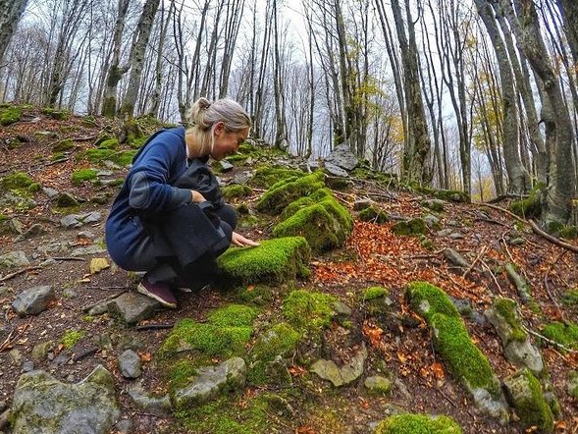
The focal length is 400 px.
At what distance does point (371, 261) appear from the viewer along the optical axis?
4.05 meters

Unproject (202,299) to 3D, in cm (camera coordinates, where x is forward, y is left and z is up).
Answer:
(306, 66, -63)

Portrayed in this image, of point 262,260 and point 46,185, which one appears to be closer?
point 262,260

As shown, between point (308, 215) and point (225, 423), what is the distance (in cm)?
242

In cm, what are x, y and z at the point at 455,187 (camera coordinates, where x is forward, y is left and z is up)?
(3751, -1552, 278)

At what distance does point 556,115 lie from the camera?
17.0ft

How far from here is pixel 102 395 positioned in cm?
215

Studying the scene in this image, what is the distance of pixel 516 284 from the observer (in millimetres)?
4035

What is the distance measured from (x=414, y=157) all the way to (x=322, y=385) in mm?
7652

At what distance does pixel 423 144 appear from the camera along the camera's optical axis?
29.2 ft

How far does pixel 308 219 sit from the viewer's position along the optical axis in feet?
13.6

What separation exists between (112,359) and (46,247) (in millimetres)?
2536

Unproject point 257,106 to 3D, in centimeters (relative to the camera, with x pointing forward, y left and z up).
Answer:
(1717, 134, 471)

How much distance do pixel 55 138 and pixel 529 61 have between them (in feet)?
31.5

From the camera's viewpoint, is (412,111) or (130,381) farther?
(412,111)

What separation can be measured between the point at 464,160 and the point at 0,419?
15.7 metres

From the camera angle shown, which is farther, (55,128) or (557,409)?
(55,128)

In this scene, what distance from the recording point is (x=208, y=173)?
10.0 ft

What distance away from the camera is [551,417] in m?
2.65

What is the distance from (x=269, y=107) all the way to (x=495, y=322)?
3159cm

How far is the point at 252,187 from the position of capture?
645 cm

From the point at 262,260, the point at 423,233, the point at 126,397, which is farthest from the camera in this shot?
the point at 423,233

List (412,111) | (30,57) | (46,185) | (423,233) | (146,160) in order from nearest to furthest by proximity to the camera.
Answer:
(146,160), (423,233), (46,185), (412,111), (30,57)
